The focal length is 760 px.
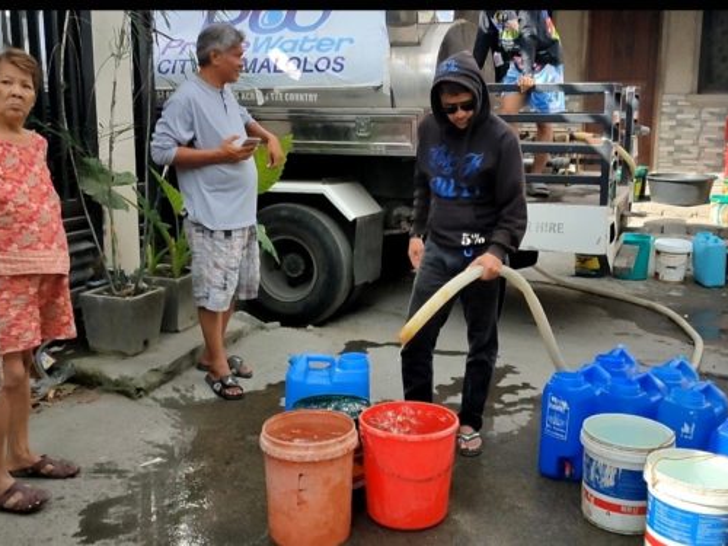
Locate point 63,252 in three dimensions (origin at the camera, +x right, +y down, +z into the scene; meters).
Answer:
(-1.15, -0.08, 2.95)

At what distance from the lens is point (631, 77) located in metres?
11.6

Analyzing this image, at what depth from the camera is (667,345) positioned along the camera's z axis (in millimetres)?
5180

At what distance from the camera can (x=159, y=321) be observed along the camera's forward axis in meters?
4.49

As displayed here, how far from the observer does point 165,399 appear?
4.07 m

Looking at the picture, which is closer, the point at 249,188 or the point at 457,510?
the point at 457,510

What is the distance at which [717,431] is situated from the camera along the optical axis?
2800 millimetres

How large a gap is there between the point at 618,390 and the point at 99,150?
3.46 meters

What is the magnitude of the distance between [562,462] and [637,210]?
747 centimetres

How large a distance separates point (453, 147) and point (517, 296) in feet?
11.3

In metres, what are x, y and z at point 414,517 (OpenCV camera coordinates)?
(0.18, 0.90, 2.80)

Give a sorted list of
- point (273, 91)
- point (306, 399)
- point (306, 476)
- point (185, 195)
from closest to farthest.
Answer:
1. point (306, 476)
2. point (306, 399)
3. point (185, 195)
4. point (273, 91)

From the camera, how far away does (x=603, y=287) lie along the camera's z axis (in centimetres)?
671

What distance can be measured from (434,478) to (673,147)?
32.4ft

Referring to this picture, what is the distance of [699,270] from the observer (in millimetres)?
6873

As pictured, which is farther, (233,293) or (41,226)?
(233,293)

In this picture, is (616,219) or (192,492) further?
(616,219)

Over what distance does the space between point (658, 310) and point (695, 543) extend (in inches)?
142

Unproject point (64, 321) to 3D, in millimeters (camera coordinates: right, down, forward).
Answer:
(-1174, 189, 3025)

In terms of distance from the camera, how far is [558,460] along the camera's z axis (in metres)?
3.18

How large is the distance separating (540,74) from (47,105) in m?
3.50

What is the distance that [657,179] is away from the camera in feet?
33.2

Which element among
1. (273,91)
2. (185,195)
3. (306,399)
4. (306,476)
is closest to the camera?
(306,476)
